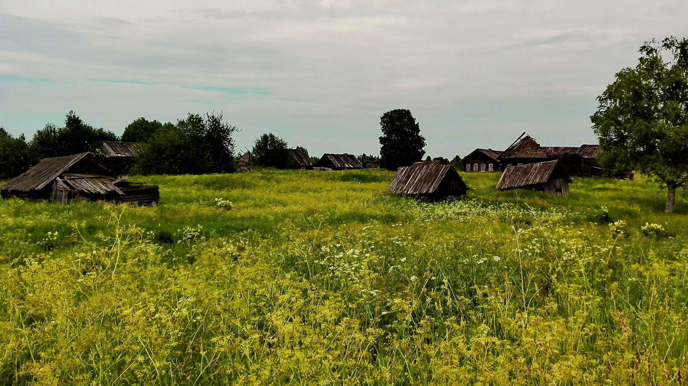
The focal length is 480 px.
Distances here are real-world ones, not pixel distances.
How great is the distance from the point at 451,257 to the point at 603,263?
2456 mm

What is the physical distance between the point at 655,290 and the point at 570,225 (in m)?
7.73

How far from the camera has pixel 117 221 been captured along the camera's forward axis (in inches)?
202

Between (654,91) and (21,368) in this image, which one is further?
(654,91)

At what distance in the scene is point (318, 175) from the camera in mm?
49227

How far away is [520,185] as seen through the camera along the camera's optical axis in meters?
35.8

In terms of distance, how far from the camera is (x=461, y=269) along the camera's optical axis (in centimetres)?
735

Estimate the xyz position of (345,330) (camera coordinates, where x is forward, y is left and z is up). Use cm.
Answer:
(383, -2, -108)

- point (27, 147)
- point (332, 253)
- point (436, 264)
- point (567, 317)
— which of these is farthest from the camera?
point (27, 147)

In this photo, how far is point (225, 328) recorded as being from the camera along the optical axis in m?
4.15

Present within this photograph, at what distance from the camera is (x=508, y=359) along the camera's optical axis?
3.80 meters

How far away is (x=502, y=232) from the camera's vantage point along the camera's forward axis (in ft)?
36.2

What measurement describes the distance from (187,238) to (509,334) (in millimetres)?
10147

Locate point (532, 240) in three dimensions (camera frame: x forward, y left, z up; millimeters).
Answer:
(8449, -3413, -857)

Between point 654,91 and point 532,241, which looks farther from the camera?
point 654,91

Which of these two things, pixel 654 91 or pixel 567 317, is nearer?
pixel 567 317

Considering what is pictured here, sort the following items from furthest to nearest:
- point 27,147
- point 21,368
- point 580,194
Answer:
point 27,147 → point 580,194 → point 21,368

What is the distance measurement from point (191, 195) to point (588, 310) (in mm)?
29639

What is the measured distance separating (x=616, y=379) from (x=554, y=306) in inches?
31.8

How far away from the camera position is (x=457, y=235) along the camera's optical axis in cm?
1028

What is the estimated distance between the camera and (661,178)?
26.3 metres

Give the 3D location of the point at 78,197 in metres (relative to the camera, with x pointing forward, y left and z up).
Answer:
(26.82, 14.12, -0.23)

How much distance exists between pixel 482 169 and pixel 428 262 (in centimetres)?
6475
